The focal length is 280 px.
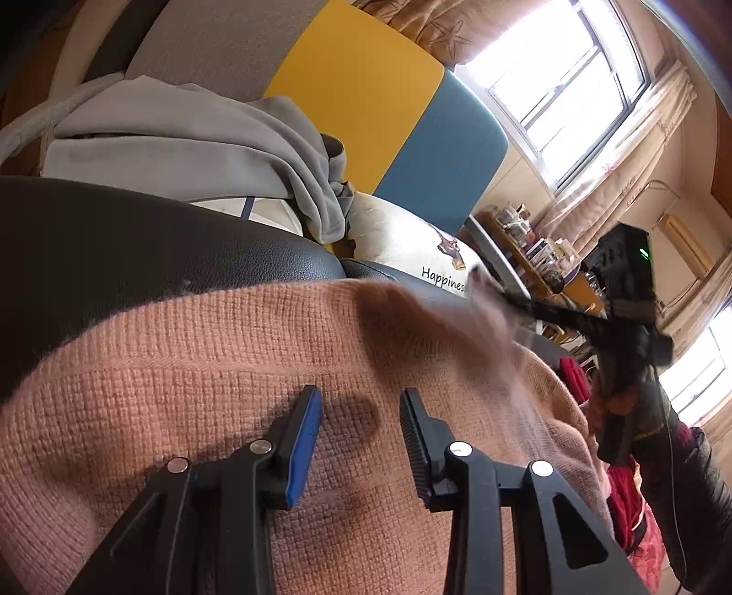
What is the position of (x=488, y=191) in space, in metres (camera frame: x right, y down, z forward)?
(0.606, -0.606, 1.132)

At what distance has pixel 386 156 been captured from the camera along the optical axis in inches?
25.22

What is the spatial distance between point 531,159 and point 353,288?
4.839 feet

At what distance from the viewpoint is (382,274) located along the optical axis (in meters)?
0.256

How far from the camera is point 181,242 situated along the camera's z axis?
14.7cm

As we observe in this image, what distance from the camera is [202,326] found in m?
0.107

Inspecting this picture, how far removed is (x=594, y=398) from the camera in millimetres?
181

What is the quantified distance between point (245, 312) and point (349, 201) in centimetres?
54.8

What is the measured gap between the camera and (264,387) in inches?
4.26

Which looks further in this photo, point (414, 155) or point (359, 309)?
point (414, 155)

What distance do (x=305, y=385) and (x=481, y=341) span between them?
0.132 meters

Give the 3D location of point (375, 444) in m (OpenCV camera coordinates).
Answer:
(0.007, 0.056, 0.118)

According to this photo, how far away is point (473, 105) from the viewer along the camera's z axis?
1.983ft

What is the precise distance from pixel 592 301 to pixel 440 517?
2.314 meters

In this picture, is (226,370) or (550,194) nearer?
(226,370)

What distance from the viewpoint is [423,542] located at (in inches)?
3.68

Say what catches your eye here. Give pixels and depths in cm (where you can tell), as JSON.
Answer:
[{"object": "cluttered shelf", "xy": [531, 247], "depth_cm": 115.1}, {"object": "pink knit sweater", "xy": [229, 366], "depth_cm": 10.4}, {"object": "black leather seat", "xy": [115, 238]}]

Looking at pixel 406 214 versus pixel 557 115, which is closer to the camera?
pixel 406 214
